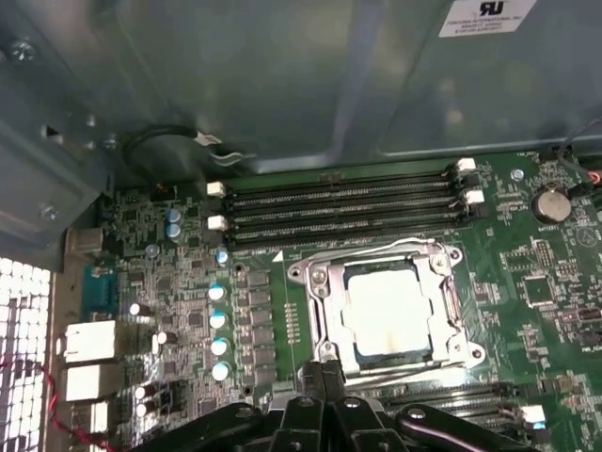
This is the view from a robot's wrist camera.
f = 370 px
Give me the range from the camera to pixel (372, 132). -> 8.1 in
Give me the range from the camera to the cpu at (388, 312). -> 8.0 in
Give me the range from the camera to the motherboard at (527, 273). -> 8.6 in
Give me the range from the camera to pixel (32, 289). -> 6.4 in
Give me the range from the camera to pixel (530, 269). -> 8.7 in
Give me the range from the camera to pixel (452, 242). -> 8.8 in
